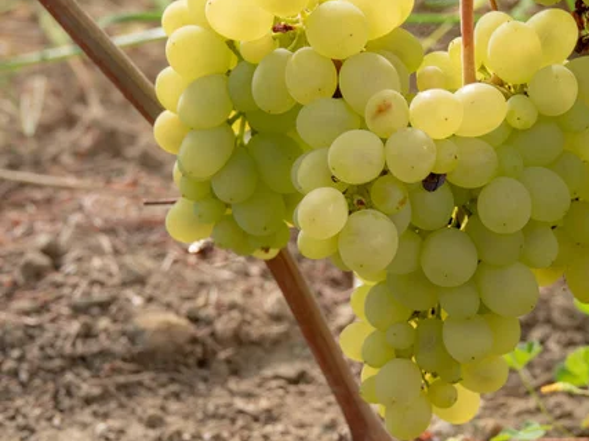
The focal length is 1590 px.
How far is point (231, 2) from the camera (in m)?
0.538
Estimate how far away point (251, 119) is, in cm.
56.6
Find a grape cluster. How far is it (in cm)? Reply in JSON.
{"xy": [399, 166], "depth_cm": 50.9}
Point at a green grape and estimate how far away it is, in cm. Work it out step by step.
Location: (197, 53)
Opposite edges: (167, 44), (229, 61)
Span in pixels = √((229 - 167)² + (61 - 44)²) = 64 px
Actual span ≈ 2.3 cm
Depth = focal length × actual span / span in pixels = 1590 × 2.3 / 64 = 57.1 cm
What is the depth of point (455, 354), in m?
0.545
